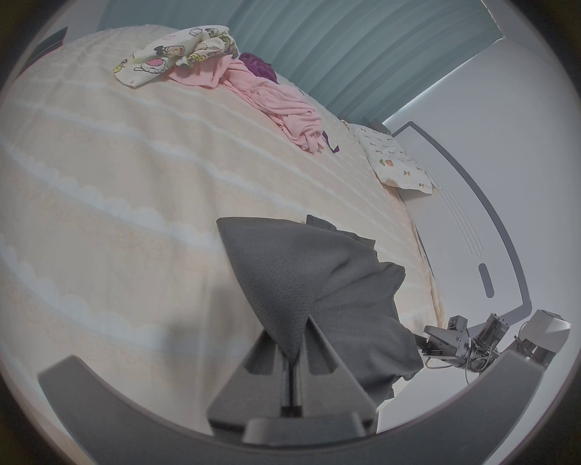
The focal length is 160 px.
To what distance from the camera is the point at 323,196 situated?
262 millimetres

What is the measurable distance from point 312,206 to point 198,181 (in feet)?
0.505

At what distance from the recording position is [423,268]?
1.940ft

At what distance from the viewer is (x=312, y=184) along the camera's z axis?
10.13 inches

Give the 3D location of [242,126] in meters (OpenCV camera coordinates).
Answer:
(-0.075, -0.170, 0.216)

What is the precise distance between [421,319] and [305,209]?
487 millimetres

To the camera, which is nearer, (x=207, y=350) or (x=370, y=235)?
(x=207, y=350)

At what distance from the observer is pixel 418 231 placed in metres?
0.722

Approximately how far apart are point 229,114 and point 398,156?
37.41 inches

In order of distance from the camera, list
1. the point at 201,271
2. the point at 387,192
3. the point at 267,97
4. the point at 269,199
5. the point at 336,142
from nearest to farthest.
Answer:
the point at 201,271 → the point at 269,199 → the point at 267,97 → the point at 336,142 → the point at 387,192

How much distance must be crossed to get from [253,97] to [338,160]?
10.92 inches

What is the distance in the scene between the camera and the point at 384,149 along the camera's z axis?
30.80 inches

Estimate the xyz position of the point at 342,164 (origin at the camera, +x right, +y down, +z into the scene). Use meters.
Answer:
(0.153, -0.200, 0.424)

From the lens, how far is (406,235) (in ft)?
1.908

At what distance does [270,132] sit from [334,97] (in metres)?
1.415

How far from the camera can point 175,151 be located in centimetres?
12.7

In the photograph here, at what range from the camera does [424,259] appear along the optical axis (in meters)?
0.630

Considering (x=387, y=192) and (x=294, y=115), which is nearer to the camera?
(x=294, y=115)

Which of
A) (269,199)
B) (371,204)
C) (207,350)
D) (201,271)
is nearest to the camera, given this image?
(207,350)

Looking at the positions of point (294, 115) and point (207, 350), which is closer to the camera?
point (207, 350)

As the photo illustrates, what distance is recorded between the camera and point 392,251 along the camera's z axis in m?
0.382

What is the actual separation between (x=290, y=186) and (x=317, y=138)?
0.191 metres

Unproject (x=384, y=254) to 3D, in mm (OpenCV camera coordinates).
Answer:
(218, 51, 328)
